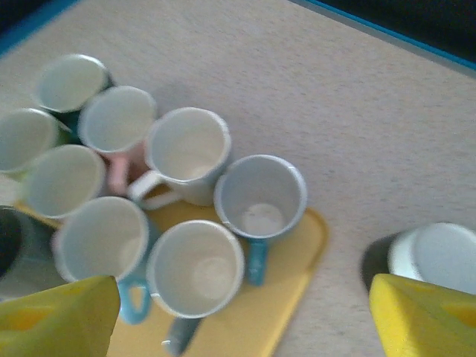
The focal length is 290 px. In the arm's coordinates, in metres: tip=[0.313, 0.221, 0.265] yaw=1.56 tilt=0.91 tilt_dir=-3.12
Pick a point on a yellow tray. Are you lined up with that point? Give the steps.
Yellow tray: pixel (248, 327)
Spot straight below the gripper: (253, 311)
Offset right in the picture ≈ -0.006 m
Offset up in the picture ≈ -0.016 m
Picture right, in the arm's axes = (cos(yaw), sin(yaw)) = (cos(1.56), sin(1.56)) = (0.011, 1.000)
Picture up, in the arm's axes = (-sin(yaw), cos(yaw)) = (-1.000, 0.011)
Move = offset right × picture right + offset up × picture up = -0.006 × (0.011, 1.000) + (-0.016) × (-1.000, 0.011) = (0.016, -0.006) m
Target = tip + move = (0.313, 0.221) + (0.016, -0.006) = (0.329, 0.215) m
Length of the move = √(0.016² + (-0.006)²) = 0.017 m
Lined up (within 0.02 m)? 0.017 < 0.02, so yes
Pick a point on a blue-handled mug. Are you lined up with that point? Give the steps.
Blue-handled mug: pixel (108, 238)
Spot straight below the gripper: (253, 311)
Offset right in the picture ≈ -0.156 m
Offset up in the picture ≈ 0.073 m
Picture right, in the arm's axes = (cos(yaw), sin(yaw)) = (cos(1.56), sin(1.56)) = (0.011, 1.000)
Picture up, in the arm's axes = (-sin(yaw), cos(yaw)) = (-1.000, 0.011)
Move = offset right × picture right + offset up × picture up = -0.156 × (0.011, 1.000) + 0.073 × (-1.000, 0.011) = (-0.075, -0.155) m
Target = tip + move = (0.313, 0.221) + (-0.075, -0.155) = (0.238, 0.066) m
Length of the move = √((-0.075)² + (-0.155)²) = 0.172 m
Lined up (within 0.02 m)? 0.172 ≥ 0.02, so no
